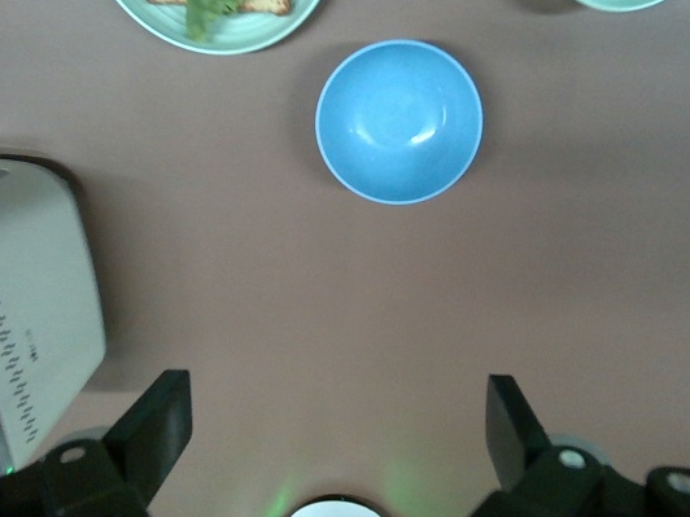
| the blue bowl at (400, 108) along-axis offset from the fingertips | 28.8 cm |
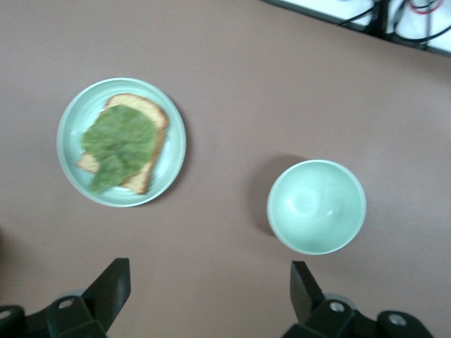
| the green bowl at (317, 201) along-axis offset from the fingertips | 26.2 cm |
